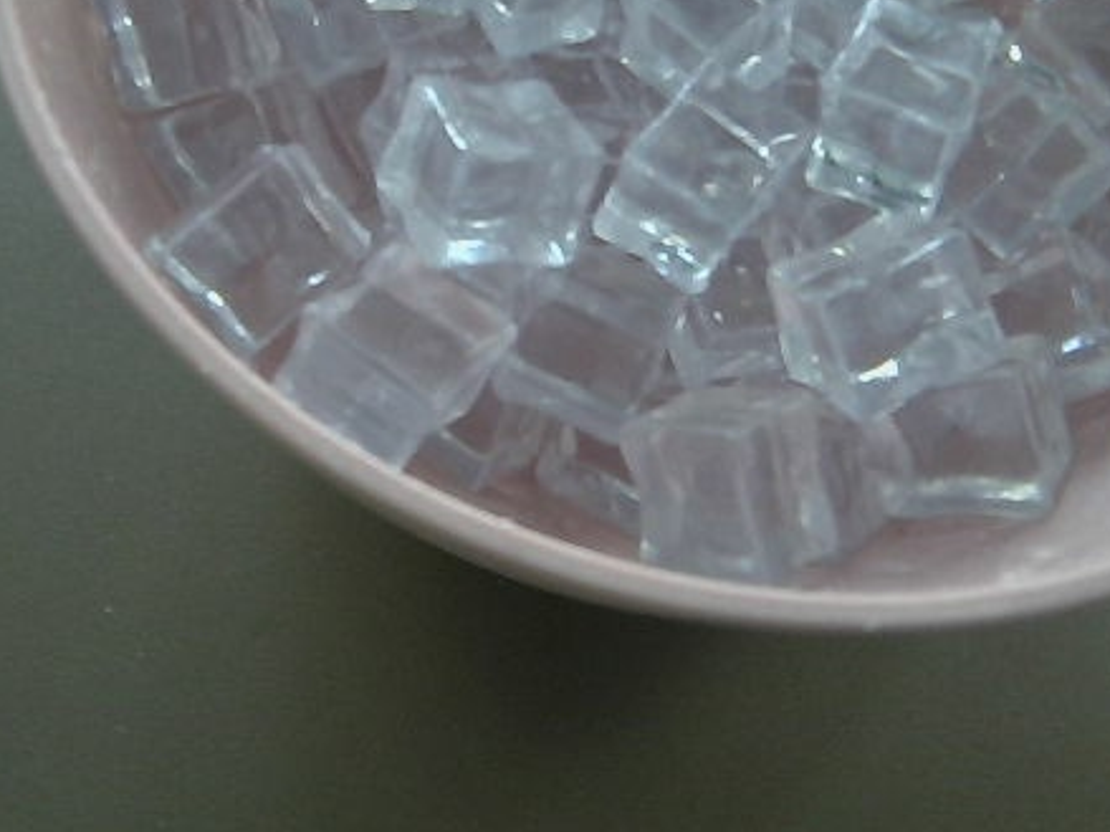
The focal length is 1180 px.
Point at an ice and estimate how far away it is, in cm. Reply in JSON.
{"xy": [489, 165], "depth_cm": 18.7}
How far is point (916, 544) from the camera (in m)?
0.173
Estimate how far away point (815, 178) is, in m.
0.196
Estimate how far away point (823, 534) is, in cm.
17.2
